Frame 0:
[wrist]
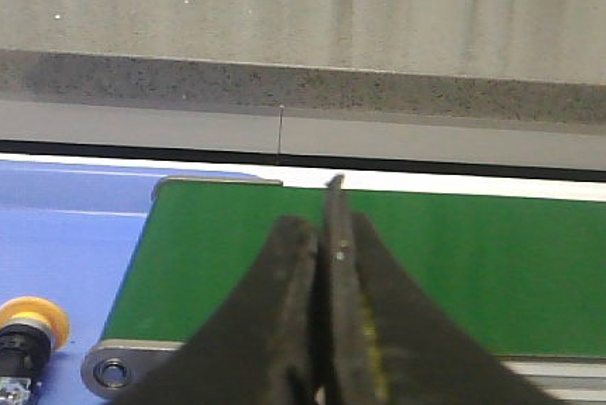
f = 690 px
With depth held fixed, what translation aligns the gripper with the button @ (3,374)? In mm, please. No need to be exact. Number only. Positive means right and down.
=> (-143, +159)
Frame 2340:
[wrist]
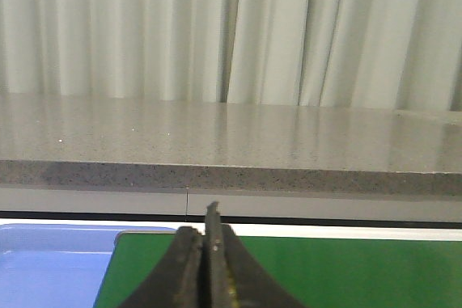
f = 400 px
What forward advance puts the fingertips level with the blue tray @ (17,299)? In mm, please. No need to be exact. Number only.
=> 251
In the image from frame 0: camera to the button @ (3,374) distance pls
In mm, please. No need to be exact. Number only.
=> 325
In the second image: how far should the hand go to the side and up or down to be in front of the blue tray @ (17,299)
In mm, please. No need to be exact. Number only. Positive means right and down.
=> (-192, +213)
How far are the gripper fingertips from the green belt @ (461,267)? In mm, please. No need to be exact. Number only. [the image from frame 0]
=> 269
